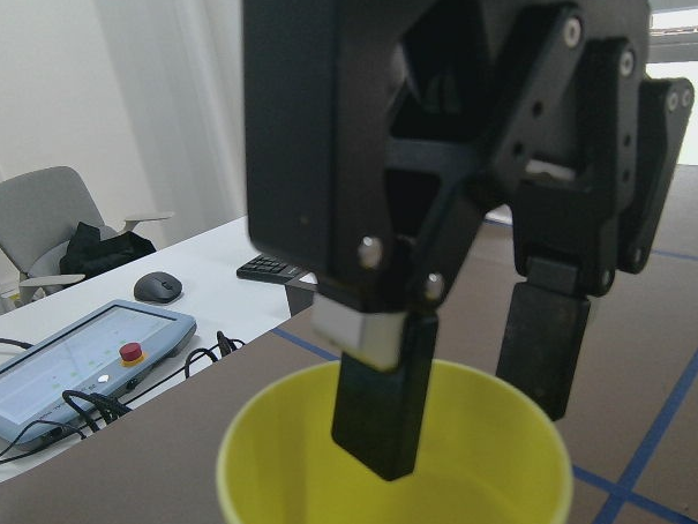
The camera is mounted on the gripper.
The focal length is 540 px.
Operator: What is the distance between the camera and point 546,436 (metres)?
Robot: ~0.110 m
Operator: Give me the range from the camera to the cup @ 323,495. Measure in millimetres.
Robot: ~137 mm
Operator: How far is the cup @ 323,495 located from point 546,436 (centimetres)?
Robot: ~5.9 cm
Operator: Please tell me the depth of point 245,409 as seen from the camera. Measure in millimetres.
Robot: ~118 mm
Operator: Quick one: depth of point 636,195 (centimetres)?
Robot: ~18.2 cm
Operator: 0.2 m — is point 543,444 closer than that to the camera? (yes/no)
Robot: yes
